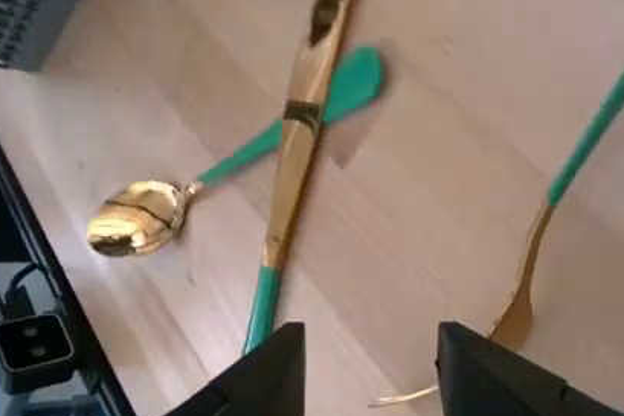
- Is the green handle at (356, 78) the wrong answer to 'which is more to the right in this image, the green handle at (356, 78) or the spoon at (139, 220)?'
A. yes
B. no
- B.
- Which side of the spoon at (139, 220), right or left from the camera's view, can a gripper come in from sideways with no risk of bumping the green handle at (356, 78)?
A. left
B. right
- A.
